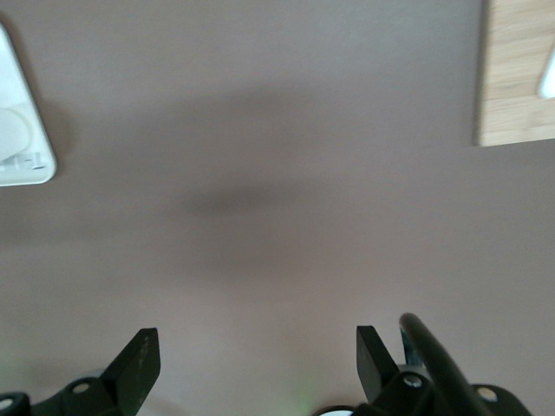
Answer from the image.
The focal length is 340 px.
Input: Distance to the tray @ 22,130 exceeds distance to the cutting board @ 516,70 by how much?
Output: 86mm
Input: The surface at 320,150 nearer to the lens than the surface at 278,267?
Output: yes
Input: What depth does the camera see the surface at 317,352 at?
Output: 575mm
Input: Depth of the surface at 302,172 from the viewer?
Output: 451mm
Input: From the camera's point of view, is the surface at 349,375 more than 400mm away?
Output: yes
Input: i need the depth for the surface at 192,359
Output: 607mm
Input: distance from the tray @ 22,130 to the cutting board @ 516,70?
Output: 622mm
